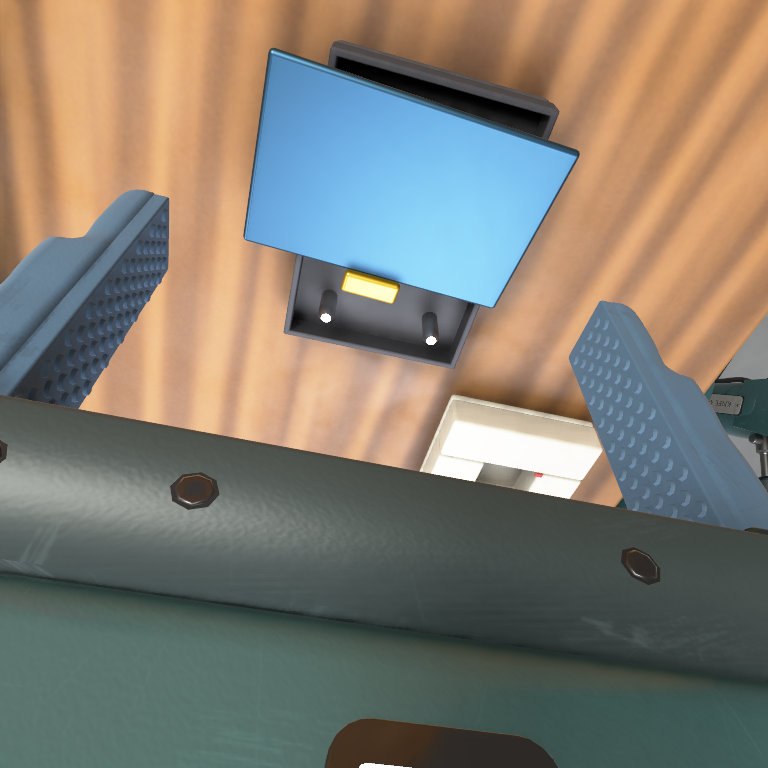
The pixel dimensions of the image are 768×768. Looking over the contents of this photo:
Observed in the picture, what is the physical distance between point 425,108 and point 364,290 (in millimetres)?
82

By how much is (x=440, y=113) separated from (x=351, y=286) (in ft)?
0.27

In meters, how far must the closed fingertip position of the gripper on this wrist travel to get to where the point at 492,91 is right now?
0.12

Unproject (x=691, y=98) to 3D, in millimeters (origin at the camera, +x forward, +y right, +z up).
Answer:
(237, 126, 117)

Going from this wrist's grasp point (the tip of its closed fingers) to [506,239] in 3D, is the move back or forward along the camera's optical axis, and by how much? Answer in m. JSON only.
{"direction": "forward", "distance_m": 0.096}

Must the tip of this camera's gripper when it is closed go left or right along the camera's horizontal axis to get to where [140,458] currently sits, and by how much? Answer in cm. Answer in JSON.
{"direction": "left", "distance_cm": 2.6}

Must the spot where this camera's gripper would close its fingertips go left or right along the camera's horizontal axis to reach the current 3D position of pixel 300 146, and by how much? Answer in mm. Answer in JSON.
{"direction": "left", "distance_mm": 33}

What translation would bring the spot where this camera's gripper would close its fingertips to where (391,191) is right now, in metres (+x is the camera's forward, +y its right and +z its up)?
(0.083, 0.002, 0.052)

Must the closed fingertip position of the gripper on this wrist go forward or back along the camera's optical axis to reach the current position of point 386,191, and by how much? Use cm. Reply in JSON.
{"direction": "forward", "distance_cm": 8.3}

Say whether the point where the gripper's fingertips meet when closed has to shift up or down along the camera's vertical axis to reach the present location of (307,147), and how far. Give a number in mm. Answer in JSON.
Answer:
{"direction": "up", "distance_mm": 65}

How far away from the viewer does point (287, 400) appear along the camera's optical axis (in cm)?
34.3

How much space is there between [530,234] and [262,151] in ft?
0.37

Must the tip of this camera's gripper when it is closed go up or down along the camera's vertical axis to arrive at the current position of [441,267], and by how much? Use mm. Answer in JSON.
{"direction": "up", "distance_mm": 26}

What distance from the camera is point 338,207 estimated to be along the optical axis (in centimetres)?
23.9

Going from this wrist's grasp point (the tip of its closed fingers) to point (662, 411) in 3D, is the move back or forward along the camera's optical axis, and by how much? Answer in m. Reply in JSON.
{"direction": "back", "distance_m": 0.033}

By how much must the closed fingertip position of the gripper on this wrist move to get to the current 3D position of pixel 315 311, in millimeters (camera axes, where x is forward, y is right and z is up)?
(144, -36, 11)

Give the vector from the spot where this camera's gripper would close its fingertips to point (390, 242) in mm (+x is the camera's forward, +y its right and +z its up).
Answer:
(100, 2, 35)

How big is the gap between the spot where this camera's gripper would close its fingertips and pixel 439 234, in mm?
105

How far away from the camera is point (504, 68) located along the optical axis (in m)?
0.23

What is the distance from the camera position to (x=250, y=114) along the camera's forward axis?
24.3 centimetres
